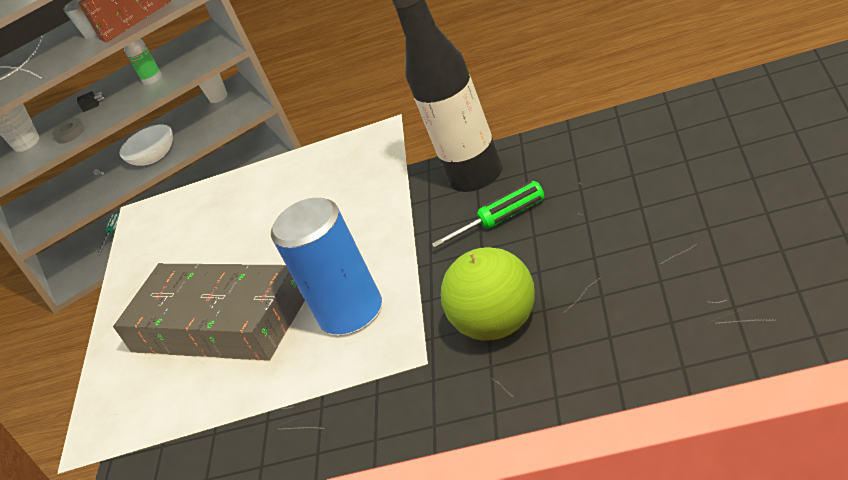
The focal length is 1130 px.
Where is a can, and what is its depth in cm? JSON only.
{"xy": [326, 265], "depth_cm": 100.7}
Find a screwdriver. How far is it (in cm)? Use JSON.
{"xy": [503, 208], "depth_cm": 110.0}
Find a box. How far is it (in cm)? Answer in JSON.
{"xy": [211, 311], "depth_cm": 109.3}
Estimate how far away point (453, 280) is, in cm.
96.2
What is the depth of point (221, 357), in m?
1.097
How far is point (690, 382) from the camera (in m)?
0.886
